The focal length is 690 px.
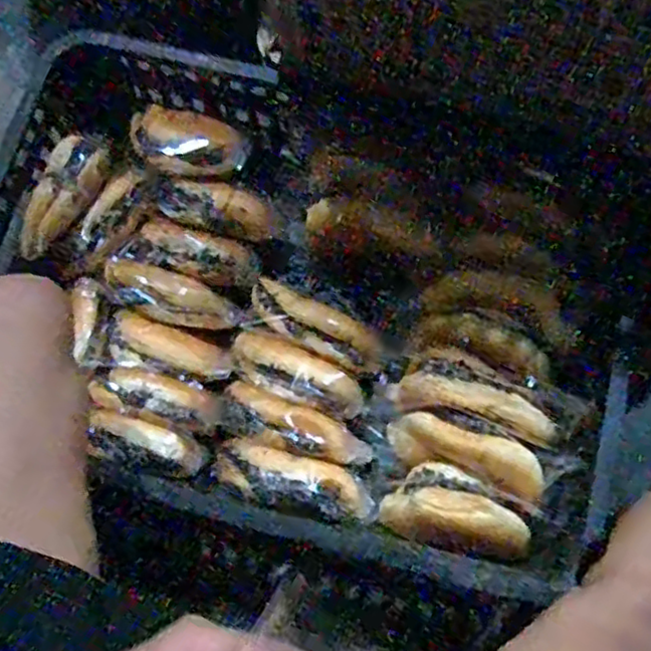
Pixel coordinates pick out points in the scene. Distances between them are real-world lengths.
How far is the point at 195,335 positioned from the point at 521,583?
0.374 meters

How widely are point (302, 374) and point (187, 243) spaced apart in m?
0.181

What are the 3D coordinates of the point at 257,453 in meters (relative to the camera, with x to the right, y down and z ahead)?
(-0.063, 0.118, 0.632)

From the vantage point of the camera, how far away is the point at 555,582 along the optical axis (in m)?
0.560

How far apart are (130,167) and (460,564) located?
0.503 metres

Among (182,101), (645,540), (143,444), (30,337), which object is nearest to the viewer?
(30,337)

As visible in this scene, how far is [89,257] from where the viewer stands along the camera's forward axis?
0.701 m

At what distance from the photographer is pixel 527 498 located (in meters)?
0.622

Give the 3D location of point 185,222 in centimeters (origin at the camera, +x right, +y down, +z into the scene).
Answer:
(-14.6, -10.7, 71.5)

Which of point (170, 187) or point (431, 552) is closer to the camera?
point (431, 552)

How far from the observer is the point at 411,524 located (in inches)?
24.02

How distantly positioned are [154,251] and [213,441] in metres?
0.200

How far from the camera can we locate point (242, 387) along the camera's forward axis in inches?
26.09

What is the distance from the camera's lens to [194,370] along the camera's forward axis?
2.203 feet

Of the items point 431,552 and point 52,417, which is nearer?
point 52,417

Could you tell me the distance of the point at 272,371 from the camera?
657mm

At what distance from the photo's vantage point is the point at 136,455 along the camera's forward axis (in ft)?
2.072

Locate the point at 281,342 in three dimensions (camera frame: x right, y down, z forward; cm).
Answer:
(-4.2, 1.6, 66.1)

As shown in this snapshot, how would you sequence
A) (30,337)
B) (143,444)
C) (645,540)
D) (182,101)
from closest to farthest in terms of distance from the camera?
(30,337) → (645,540) → (143,444) → (182,101)

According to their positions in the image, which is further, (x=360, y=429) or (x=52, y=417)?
(x=360, y=429)

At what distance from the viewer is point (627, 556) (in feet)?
1.881

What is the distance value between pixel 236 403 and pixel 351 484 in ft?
0.436

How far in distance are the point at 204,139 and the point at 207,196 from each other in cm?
6.0
